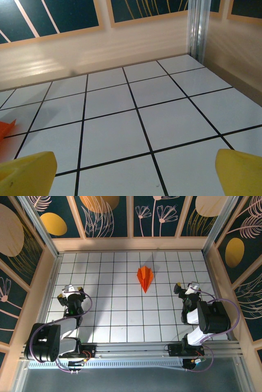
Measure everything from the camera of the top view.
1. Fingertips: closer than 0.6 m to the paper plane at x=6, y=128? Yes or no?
yes
